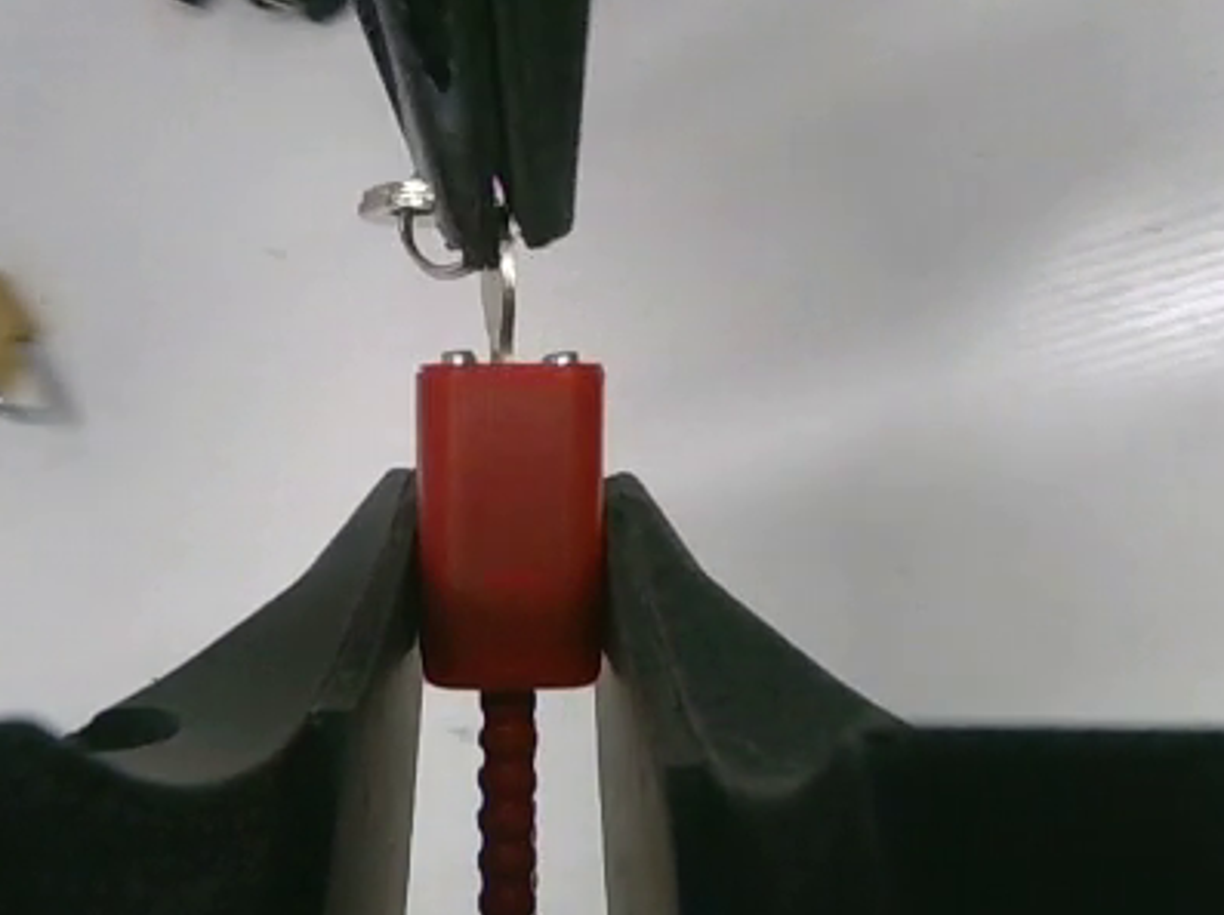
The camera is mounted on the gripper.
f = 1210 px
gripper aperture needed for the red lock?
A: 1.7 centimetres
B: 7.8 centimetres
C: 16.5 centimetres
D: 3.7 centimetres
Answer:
A
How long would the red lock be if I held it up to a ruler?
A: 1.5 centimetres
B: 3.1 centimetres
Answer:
B
